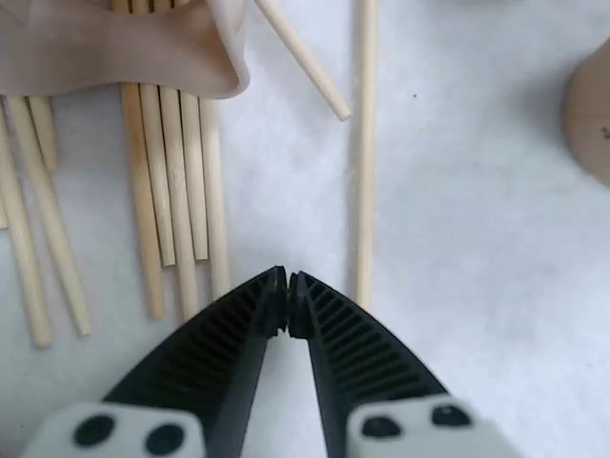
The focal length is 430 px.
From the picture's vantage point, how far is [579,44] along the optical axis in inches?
5.69

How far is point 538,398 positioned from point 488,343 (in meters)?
0.022

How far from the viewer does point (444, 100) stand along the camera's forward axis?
0.144 metres

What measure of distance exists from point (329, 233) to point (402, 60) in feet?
0.208

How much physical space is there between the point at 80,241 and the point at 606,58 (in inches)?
6.59

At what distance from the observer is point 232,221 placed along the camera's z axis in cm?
14.0

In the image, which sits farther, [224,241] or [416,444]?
[224,241]

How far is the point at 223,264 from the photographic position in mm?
138

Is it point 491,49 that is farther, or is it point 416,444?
point 491,49

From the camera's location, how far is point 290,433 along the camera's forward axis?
13.5cm

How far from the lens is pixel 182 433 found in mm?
73

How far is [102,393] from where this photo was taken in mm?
135

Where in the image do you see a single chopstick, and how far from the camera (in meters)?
(365, 153), 0.141 meters

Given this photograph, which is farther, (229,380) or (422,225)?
(422,225)

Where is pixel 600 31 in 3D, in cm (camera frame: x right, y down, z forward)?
(10.1, -6.4, 14.5)

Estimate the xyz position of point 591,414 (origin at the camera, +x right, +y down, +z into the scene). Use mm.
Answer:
(90, 59, 132)

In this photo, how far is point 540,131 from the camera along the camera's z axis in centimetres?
14.2

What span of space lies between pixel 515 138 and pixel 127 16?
133 millimetres
